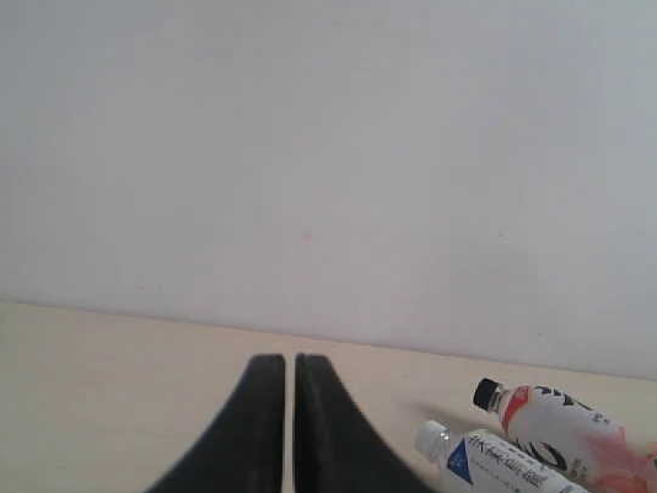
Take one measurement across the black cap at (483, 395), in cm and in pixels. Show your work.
Actual size ≈ 2.9 cm
Edge pixels: (479, 406), (491, 379)
Size in the image = √((491 − 479)² + (406 − 379)²) = 30 px
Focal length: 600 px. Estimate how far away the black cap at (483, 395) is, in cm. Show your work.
Distance = focal length × actual size ÷ size in the image = 600 × 2.9 ÷ 30 = 58.0 cm
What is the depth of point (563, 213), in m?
0.715
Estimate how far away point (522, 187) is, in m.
0.696
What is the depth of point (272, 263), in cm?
69.4
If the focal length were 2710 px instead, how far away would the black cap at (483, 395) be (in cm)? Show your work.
Distance = focal length × actual size ÷ size in the image = 2710 × 2.9 ÷ 30 = 262.0 cm
